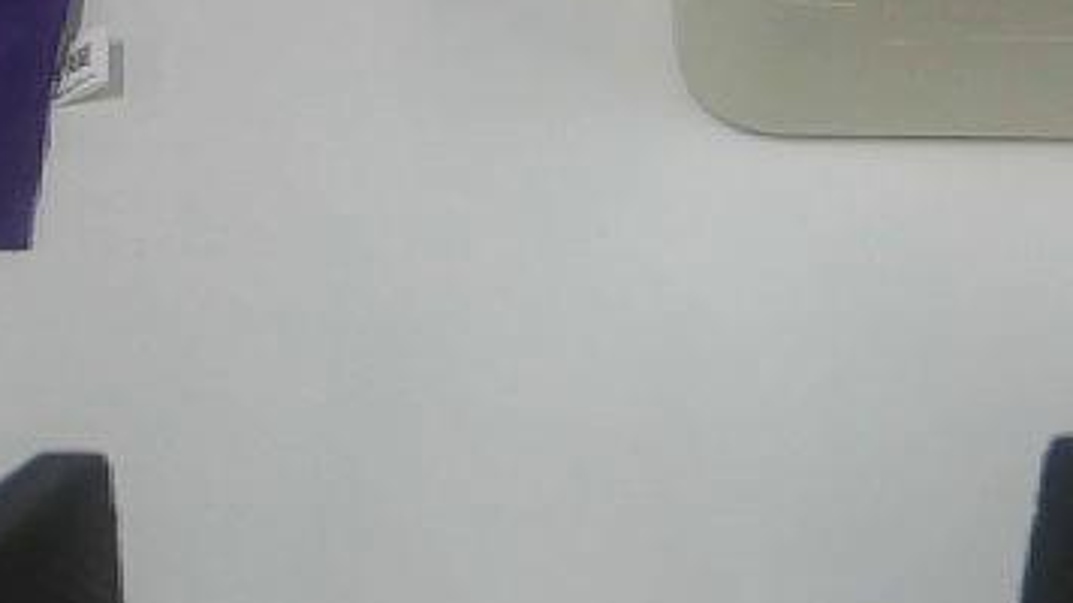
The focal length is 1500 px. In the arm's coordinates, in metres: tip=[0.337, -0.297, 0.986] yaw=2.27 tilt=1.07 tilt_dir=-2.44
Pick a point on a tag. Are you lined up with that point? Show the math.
Tag: at (88, 70)
Spot straight below the gripper: below the picture
Error right in the picture ≈ -0.142 m
Error up in the picture ≈ 0.276 m
Picture right, in the arm's axes = (cos(yaw), sin(yaw)) = (cos(2.27), sin(2.27)) = (-0.644, 0.765)
Picture up, in the arm's axes = (-sin(yaw), cos(yaw)) = (-0.765, -0.644)
Move = error right × picture right + error up × picture up = -0.142 × (-0.644, 0.765) + 0.276 × (-0.765, -0.644) = (-0.120, -0.286) m
Target = tip + move = (0.337, -0.297) + (-0.120, -0.286) = (0.217, -0.583) m
Length of the move = √((-0.120)² + (-0.286)²) = 0.310 m
Lined up (within 0.02 m)? 0.310 ≥ 0.02, so no
